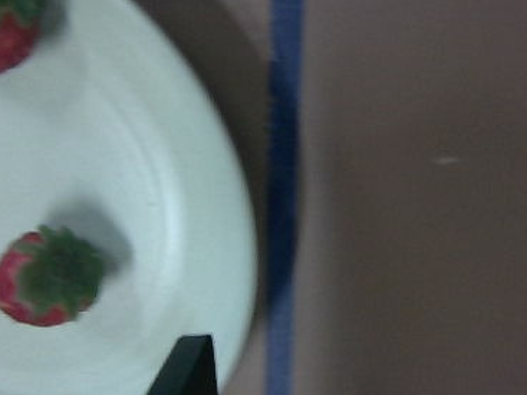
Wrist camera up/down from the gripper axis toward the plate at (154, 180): up
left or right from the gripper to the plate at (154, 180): left
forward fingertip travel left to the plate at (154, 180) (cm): 5.0
